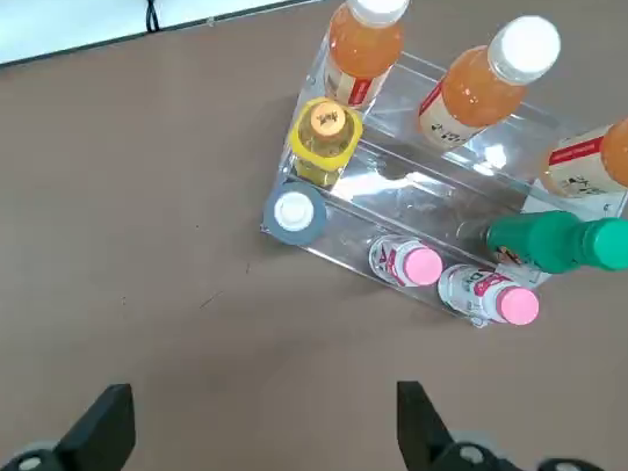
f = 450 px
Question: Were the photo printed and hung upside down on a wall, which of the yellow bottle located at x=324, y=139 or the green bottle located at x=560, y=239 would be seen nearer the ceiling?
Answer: the green bottle

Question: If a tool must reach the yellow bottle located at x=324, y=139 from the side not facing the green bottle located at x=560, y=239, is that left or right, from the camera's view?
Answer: left

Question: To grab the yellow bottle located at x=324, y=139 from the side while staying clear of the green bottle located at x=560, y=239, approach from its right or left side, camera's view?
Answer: left

